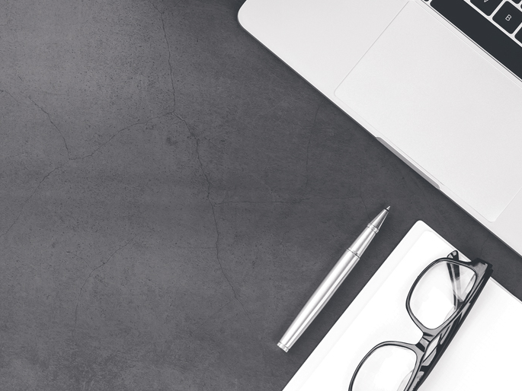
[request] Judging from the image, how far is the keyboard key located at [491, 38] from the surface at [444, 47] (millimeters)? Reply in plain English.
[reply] About 32 millimeters apart.
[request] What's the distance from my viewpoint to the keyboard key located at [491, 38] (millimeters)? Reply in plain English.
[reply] Estimated at 542 millimeters.
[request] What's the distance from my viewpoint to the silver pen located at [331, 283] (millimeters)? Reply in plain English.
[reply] Roughly 562 millimeters from the viewpoint.
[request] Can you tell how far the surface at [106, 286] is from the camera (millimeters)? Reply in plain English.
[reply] Looks like 571 millimeters.
